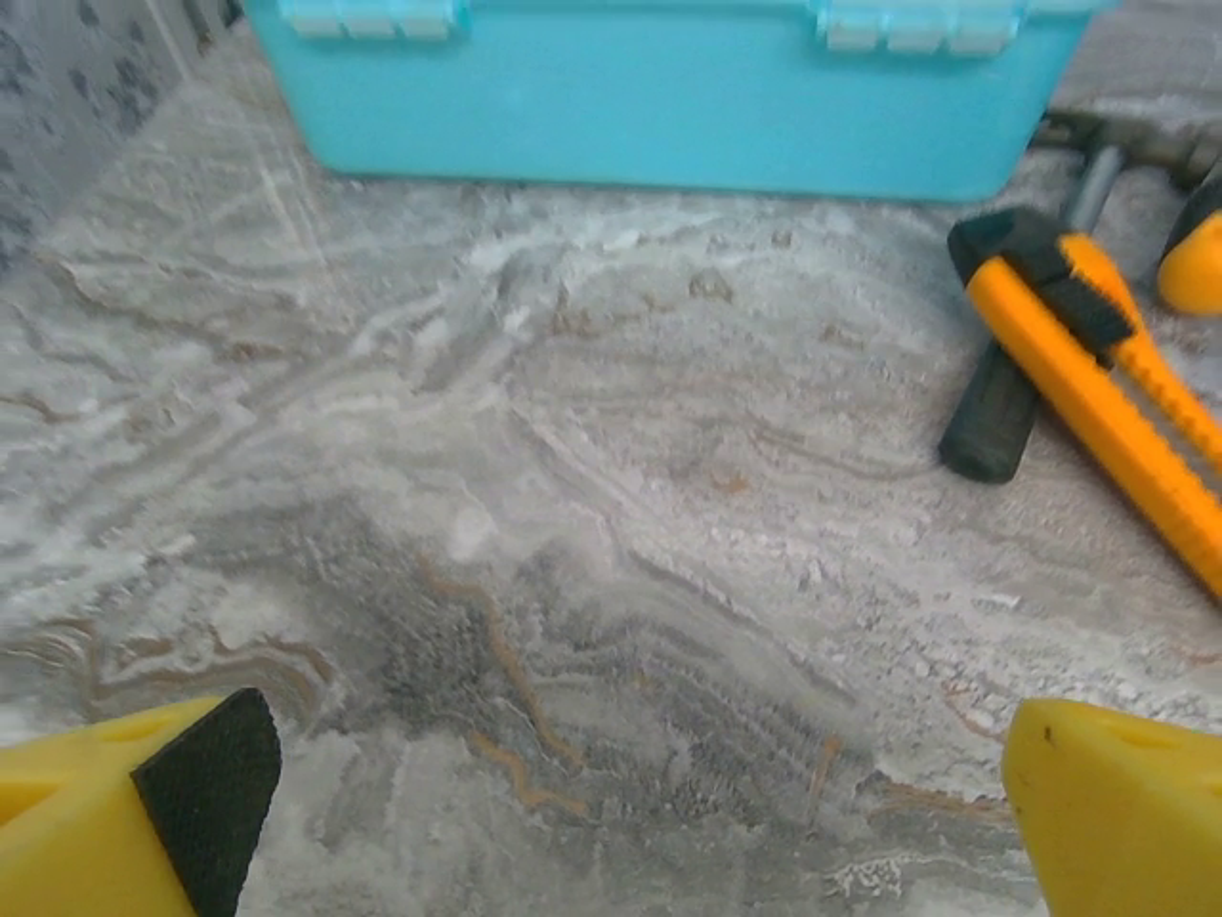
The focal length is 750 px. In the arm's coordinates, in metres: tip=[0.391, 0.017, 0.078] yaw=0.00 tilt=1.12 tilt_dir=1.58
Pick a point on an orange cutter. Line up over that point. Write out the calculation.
Orange cutter: pixel (1117, 409)
Where the gripper would land: (637, 850)
Gap right in the image ≈ 0.113 m
Gap up in the image ≈ 0.088 m
Image right, in the arm's axes = (cos(yaw), sin(yaw)) = (cos(0.00), sin(0.00)) = (1.000, 0.000)
Image up, in the arm's axes = (-sin(yaw), cos(yaw)) = (0.000, 1.000)
Move = gap right · image right + gap up · image up = 0.113 · (1.000, 0.000) + 0.088 · (0.000, 1.000) = (0.113, 0.088) m
Goal = tip + move = (0.391, 0.017) + (0.113, 0.088) = (0.504, 0.105) m
Length of the move = √(0.113² + 0.088²) = 0.143 m
Lined up already (within 0.02 m)? 0.143 ≥ 0.02, so no
